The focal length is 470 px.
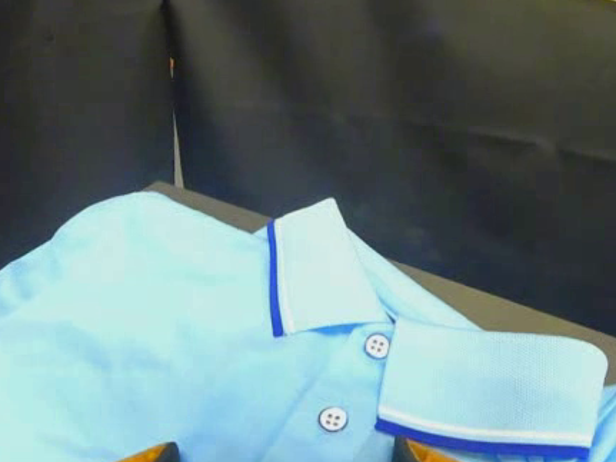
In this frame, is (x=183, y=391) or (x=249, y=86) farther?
(x=249, y=86)

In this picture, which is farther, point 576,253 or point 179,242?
point 576,253

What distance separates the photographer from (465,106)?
2.113ft

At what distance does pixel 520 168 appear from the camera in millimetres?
653

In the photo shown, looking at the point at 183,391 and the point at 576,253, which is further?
the point at 576,253

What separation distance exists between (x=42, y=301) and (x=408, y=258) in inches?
26.83

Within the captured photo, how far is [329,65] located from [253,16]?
14.3cm

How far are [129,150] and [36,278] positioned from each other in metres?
0.505

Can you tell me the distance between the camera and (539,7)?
0.524 meters

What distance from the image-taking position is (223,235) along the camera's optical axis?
0.256 m

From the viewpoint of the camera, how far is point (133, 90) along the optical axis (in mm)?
645

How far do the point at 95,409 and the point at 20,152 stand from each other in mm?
568

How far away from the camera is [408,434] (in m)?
0.135

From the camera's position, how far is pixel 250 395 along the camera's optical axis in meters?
0.154

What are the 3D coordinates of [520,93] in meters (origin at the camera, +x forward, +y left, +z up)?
(0.599, -0.304, 0.232)

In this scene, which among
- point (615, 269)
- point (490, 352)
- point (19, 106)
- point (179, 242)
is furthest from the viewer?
point (615, 269)

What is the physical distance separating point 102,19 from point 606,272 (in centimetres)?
89.0

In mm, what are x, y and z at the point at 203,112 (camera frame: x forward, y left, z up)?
(726, 167, 223)

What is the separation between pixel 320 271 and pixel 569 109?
56.5 cm

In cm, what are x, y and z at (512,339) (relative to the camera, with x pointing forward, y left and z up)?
(15.4, -7.5, -4.4)

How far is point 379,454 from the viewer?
13.1 centimetres

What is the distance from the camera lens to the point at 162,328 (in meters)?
0.188

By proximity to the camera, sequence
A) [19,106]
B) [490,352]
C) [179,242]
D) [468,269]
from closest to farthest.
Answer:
[490,352], [179,242], [19,106], [468,269]
